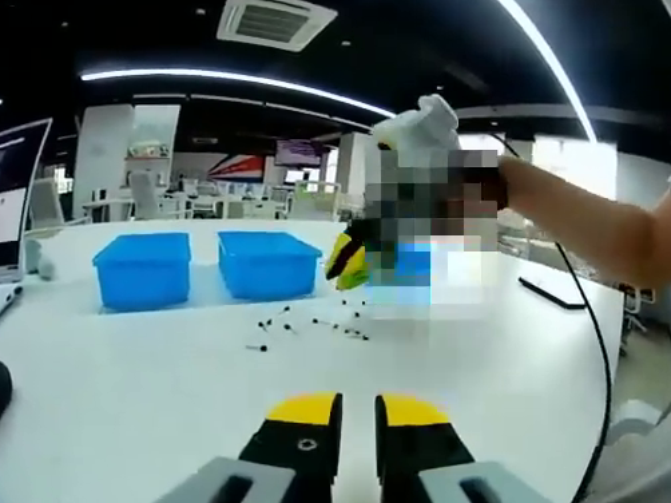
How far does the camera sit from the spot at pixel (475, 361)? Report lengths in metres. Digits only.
0.221
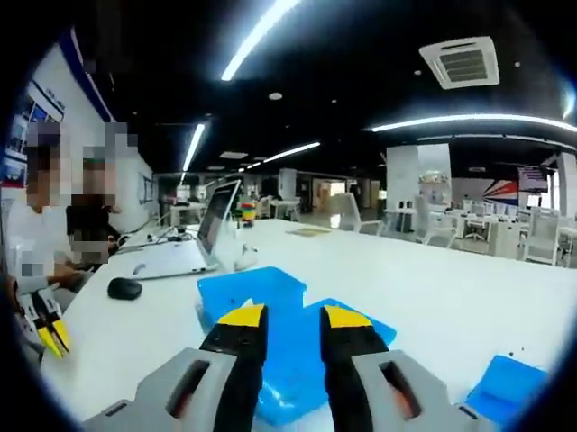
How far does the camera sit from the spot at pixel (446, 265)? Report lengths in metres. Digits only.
0.452
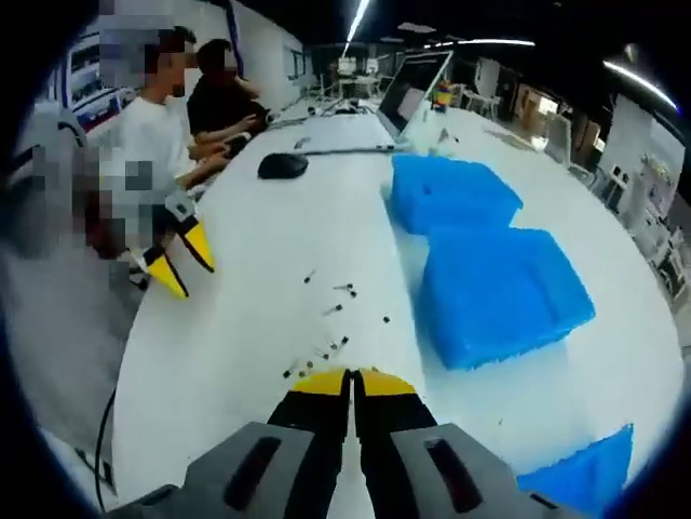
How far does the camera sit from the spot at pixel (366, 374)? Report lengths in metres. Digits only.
0.099
